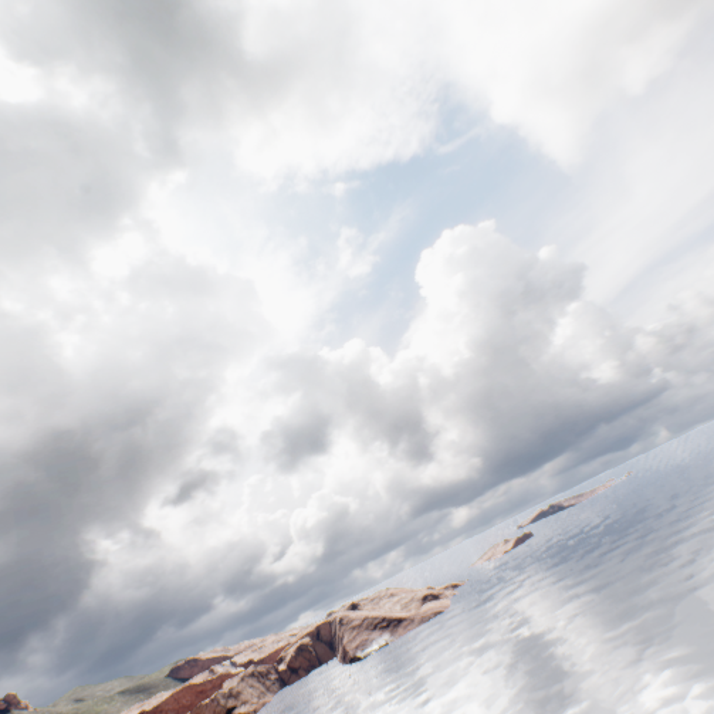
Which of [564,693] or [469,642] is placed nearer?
[564,693]

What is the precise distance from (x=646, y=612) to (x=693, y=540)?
27.5 metres

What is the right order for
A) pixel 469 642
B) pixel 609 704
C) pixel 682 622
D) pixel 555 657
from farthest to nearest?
pixel 469 642 → pixel 555 657 → pixel 682 622 → pixel 609 704

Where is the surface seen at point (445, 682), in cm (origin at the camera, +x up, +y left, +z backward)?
(-4501, -1162, -6400)

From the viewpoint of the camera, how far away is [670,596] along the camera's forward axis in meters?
55.8

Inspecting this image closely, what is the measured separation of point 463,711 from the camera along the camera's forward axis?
167ft

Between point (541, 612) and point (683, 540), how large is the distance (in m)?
25.6

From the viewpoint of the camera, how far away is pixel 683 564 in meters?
65.3

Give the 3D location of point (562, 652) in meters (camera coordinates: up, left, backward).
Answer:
(-34.17, -23.27, -54.63)

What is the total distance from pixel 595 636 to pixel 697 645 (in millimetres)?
14796

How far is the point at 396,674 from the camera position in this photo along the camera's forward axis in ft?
262

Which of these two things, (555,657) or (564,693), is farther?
(555,657)

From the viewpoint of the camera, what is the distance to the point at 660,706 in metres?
35.4

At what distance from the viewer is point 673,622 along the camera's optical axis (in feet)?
160

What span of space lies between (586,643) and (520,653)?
34.7ft

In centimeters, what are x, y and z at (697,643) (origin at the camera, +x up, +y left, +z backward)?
(-2496, -2918, -4208)

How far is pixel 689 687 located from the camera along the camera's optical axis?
36.1 m

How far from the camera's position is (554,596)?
266 ft

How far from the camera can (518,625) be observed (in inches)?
2923

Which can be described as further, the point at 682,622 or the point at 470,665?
the point at 470,665

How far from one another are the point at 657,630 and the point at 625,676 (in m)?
8.99

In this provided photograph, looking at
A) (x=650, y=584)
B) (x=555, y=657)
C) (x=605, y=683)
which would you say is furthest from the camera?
(x=650, y=584)

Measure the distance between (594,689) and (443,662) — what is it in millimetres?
37572
